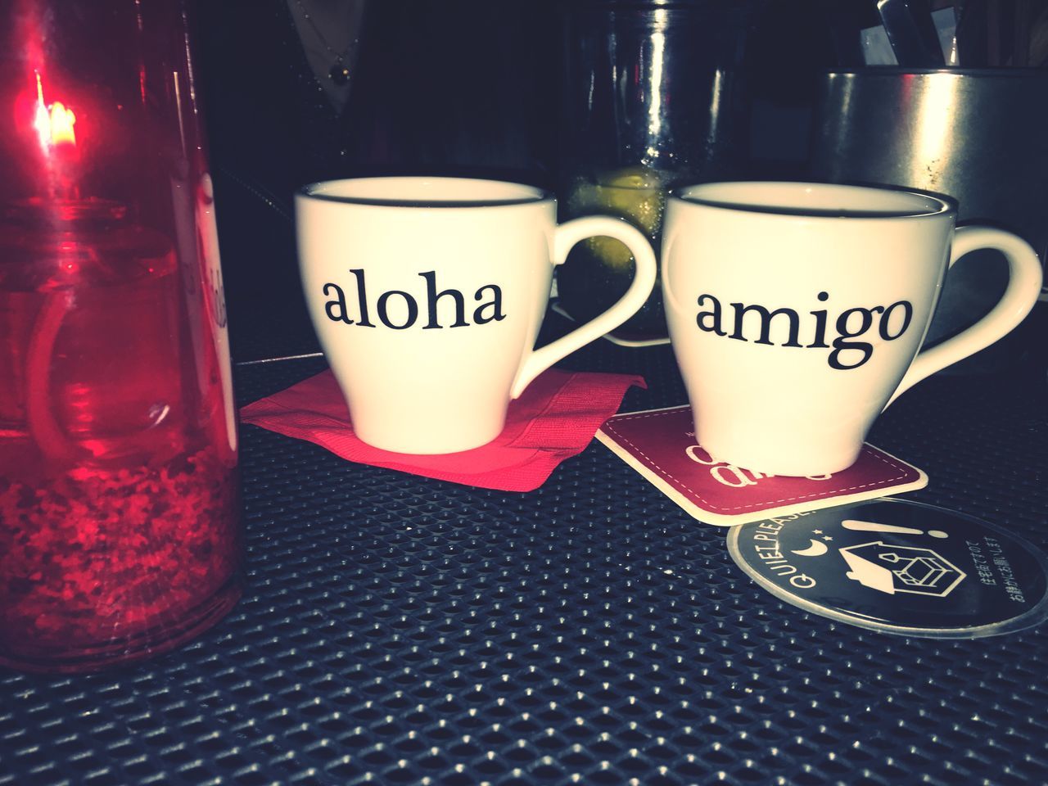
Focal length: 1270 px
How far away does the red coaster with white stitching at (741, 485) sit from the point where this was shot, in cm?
43.5
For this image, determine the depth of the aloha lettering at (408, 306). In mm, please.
428
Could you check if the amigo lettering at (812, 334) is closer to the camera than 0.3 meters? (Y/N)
N.
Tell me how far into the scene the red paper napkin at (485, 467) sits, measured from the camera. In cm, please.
44.1
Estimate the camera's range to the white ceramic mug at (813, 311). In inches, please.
16.4
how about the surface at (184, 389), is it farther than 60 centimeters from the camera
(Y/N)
N.
